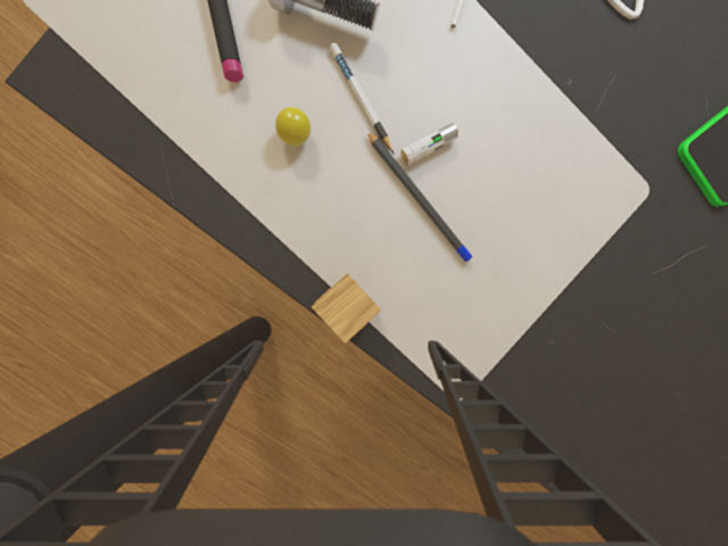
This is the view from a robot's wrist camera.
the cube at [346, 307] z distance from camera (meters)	0.23
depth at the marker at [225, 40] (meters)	0.24
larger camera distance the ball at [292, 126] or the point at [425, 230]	point at [425, 230]
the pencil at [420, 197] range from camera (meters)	0.26
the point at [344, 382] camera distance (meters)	0.97
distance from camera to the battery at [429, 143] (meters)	0.26
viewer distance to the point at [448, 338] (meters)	0.28
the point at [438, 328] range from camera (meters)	0.28
